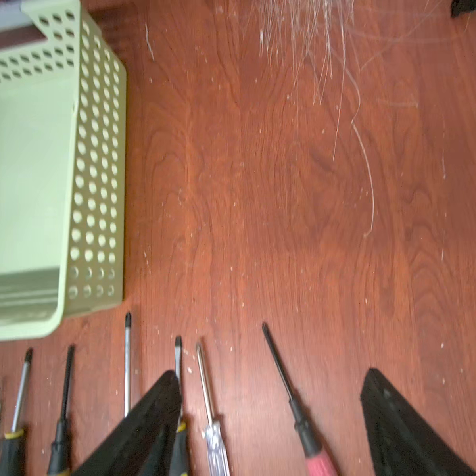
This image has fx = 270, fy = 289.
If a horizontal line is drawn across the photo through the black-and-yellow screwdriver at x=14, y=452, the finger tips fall above it.
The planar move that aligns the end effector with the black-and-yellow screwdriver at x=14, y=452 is 10in to the left and 8in down.
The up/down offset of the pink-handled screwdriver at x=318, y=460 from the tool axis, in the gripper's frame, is 7in down.
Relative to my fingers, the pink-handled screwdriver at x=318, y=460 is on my right.
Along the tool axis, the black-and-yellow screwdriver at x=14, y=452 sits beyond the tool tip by 3in.
